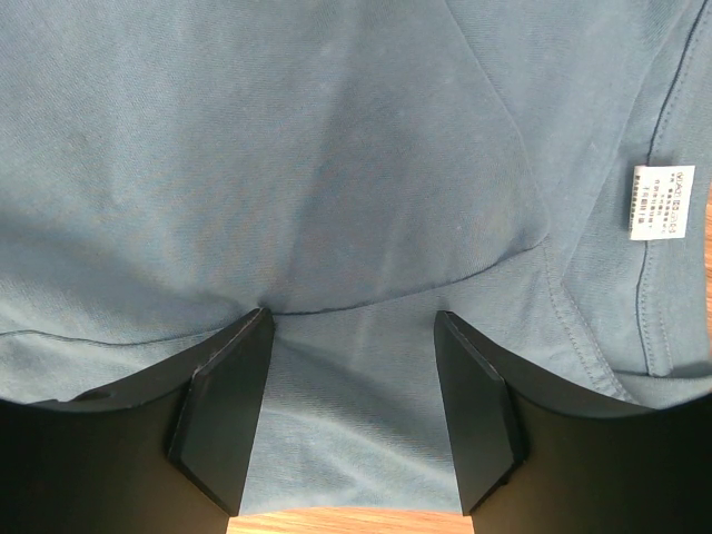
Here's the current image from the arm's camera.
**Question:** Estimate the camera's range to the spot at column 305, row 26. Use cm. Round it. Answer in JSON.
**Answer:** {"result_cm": 13}

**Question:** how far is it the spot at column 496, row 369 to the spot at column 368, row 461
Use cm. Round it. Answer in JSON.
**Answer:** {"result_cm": 11}

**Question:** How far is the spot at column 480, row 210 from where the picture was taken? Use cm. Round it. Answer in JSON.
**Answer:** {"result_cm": 15}

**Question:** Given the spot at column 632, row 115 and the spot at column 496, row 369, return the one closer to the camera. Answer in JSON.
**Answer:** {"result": "spot at column 496, row 369"}

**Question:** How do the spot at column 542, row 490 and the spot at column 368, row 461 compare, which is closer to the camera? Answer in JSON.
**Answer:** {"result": "spot at column 542, row 490"}

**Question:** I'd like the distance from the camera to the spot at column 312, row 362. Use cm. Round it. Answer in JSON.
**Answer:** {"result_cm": 16}

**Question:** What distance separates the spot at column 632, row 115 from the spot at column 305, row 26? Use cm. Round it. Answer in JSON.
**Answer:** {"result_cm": 11}

